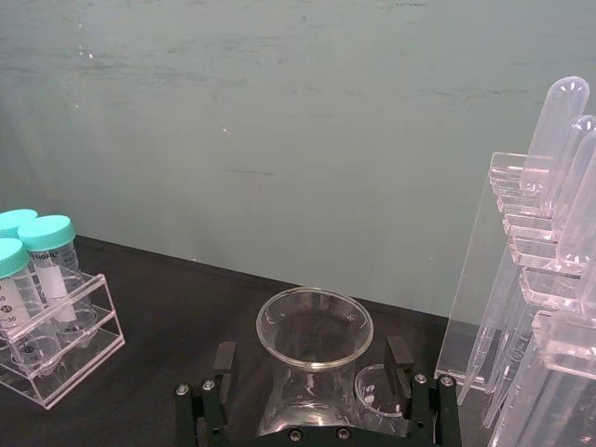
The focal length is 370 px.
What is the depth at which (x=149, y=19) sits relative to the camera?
2.307 feet

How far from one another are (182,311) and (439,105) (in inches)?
19.75

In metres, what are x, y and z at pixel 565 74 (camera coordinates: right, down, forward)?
(0.382, -0.214, 0.515)

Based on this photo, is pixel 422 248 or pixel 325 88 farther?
pixel 422 248

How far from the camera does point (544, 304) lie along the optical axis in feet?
0.35

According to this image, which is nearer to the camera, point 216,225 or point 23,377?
point 23,377

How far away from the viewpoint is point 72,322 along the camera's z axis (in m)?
0.29

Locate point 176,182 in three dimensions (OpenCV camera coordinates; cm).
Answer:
(-28.7, -9.9, 87.4)

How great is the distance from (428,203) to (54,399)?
2.034 feet

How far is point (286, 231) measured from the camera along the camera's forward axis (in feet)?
2.74

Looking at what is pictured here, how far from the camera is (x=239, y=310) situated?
1.209 feet

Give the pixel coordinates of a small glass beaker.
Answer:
[377, 389]

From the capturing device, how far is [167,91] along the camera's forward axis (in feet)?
2.51

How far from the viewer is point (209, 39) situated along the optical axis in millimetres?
681

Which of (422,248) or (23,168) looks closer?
(422,248)

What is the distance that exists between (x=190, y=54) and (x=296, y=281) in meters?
0.55

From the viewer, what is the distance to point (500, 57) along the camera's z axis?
534 millimetres

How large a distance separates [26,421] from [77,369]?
0.04m
